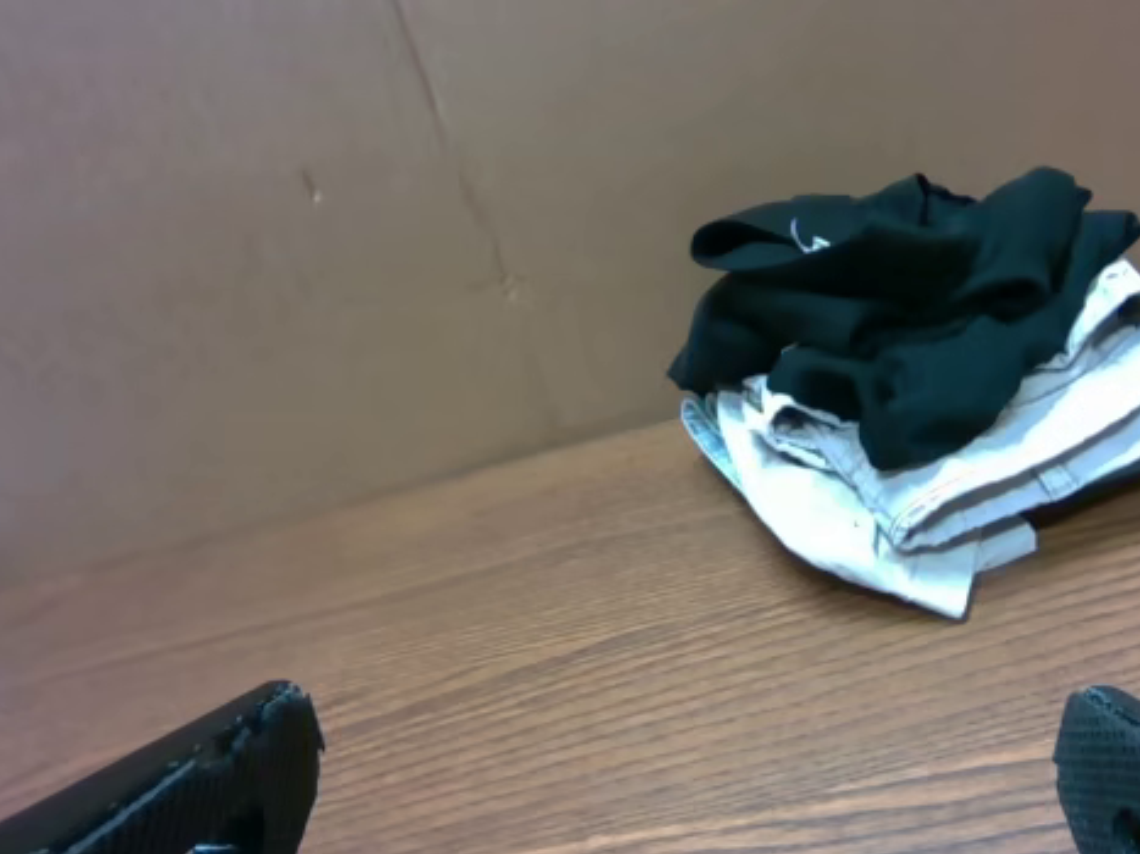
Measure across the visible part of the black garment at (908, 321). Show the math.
True span ≈ 20.6 cm
Edge pixels: (689, 334), (1077, 312)
Span in the image = √((1077 − 689)² + (334 − 312)²) = 389 px
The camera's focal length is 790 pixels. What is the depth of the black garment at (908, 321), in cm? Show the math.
Depth = focal length × true span / span in the image = 790 × 20.6 / 389 = 41.8 cm
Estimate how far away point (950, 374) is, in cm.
34.6
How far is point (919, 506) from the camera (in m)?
0.347
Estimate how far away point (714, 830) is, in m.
0.292
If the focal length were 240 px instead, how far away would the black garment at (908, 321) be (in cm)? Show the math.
Depth = focal length × true span / span in the image = 240 × 20.6 / 389 = 12.7 cm
